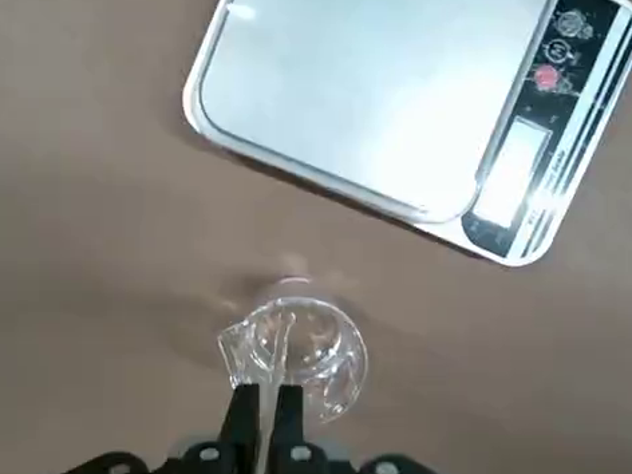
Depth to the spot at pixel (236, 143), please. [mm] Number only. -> 249
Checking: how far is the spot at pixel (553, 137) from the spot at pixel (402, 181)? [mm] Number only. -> 85
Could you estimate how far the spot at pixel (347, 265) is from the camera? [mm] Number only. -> 290
